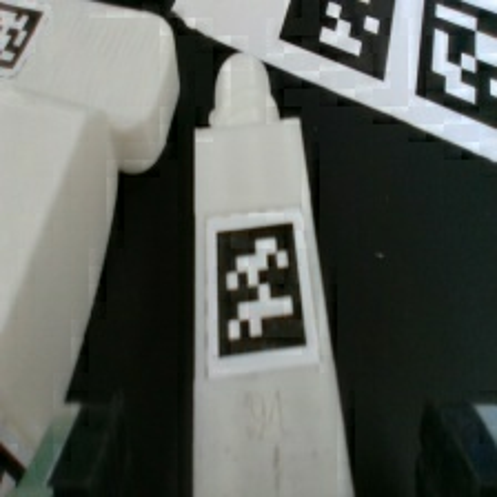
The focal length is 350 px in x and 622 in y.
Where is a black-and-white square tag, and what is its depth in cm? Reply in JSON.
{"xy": [351, 34], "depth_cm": 16.4}
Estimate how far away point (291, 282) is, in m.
0.083
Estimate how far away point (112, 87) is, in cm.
12.0
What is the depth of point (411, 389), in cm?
10.5
